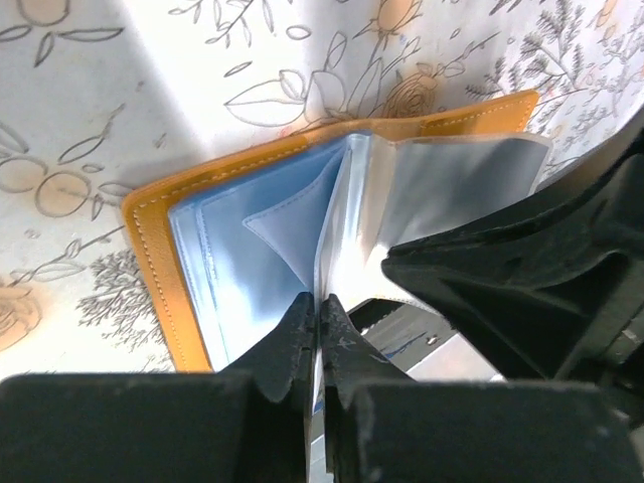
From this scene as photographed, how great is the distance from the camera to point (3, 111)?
8.5 centimetres

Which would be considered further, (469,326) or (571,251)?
(469,326)

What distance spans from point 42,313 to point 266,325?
80mm

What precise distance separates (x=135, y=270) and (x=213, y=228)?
0.026 m

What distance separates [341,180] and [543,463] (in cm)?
12.4

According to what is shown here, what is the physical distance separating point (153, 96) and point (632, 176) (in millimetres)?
102

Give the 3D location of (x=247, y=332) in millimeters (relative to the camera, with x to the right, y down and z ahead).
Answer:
(-30, 36, 172)

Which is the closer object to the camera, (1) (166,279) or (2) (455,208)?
(1) (166,279)

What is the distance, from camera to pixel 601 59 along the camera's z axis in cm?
22.5

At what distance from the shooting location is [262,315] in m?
0.171

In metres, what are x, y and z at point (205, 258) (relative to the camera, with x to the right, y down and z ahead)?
(-0.038, 0.005, 0.140)

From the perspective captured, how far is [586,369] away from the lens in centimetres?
11.0

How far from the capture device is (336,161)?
147 mm

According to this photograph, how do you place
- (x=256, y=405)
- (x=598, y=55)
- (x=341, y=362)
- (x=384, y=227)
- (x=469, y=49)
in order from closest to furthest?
(x=256, y=405)
(x=341, y=362)
(x=469, y=49)
(x=384, y=227)
(x=598, y=55)

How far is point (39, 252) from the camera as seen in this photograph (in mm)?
108

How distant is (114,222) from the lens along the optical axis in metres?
0.116

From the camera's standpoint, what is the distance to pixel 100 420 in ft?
0.105

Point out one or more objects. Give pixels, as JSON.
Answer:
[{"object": "clear pocket leaf", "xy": [346, 221]}]
